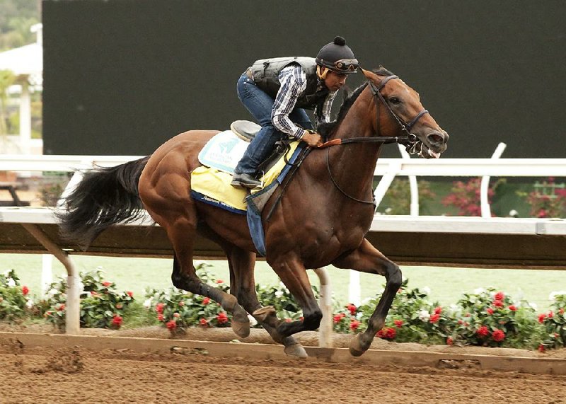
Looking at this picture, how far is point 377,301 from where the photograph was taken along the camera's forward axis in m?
11.7

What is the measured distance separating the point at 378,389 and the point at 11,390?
1781mm

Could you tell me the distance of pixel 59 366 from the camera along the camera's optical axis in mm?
9930

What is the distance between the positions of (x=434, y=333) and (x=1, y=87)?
6372 cm

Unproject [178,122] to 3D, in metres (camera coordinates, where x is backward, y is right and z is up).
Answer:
(-20.56, -1.17, 0.89)

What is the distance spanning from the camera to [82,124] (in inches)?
827

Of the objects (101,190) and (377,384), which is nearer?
(377,384)

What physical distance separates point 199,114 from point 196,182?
10.1 meters

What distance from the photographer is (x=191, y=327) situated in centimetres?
1198

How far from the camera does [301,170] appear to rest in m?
9.62

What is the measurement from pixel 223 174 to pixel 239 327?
896 millimetres

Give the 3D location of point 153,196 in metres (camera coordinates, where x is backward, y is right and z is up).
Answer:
(-10.83, -0.76, 0.03)

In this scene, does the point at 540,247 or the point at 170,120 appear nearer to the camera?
the point at 540,247

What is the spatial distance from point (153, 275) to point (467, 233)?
7.93 meters

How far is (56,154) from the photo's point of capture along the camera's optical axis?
21219mm

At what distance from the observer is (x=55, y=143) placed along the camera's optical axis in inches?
837

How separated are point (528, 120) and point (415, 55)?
1.44 metres

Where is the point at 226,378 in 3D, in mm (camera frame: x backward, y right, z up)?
(-9555, -296, -918)

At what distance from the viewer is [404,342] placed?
36.8ft

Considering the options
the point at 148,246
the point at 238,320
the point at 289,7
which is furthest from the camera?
the point at 289,7

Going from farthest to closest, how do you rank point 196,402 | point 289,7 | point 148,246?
point 289,7 → point 148,246 → point 196,402

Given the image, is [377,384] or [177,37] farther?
[177,37]

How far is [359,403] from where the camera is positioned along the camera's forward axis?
27.3 ft
